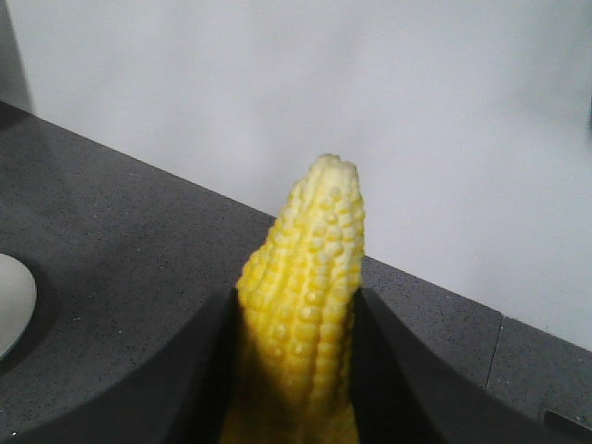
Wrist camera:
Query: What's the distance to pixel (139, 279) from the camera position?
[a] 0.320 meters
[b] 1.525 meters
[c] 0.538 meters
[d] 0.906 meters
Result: c
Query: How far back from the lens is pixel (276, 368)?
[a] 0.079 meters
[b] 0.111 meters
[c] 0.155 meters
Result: a
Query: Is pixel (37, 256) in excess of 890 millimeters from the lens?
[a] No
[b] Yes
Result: a
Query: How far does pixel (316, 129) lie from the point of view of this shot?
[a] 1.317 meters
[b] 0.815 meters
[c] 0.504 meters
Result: c
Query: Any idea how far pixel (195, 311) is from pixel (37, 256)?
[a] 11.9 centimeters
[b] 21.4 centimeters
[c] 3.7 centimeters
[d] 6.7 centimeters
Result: b
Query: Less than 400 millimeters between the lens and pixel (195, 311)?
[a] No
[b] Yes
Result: a
